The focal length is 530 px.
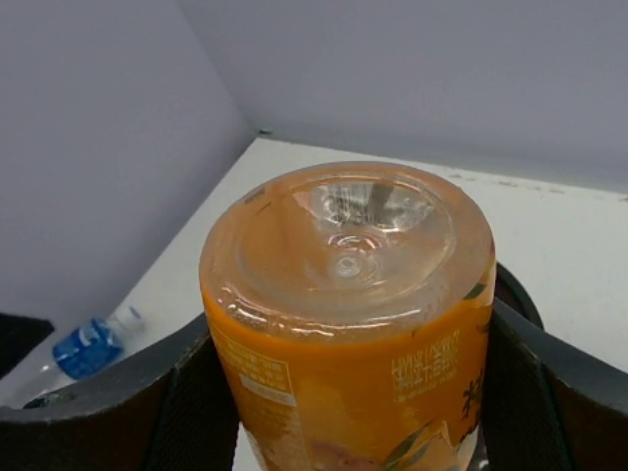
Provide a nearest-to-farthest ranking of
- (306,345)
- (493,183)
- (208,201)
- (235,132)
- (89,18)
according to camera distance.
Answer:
1. (306,345)
2. (493,183)
3. (89,18)
4. (208,201)
5. (235,132)

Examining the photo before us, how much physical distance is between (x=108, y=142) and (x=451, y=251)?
835 millimetres

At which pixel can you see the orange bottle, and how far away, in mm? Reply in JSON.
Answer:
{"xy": [350, 337], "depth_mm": 90}

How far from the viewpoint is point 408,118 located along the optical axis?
31.33 inches

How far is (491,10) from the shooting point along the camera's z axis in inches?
22.84

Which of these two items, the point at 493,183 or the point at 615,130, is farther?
the point at 493,183

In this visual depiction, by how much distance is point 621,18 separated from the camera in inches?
19.87

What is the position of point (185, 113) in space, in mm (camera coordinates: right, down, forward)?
(-224, -215, 949)

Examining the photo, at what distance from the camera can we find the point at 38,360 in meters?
0.843

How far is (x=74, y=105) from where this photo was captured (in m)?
0.797

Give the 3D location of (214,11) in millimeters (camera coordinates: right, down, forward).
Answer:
(-158, -357, 850)

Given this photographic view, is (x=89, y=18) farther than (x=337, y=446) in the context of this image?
Yes

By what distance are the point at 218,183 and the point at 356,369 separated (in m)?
0.971

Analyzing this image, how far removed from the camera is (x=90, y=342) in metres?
0.754

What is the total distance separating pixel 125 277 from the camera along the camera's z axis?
92.9 cm

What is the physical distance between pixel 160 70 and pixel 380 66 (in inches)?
14.85

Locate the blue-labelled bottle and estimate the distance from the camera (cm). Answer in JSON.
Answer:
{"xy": [87, 348], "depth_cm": 75.4}

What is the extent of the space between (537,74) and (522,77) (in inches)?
0.77

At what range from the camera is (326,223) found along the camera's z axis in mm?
123
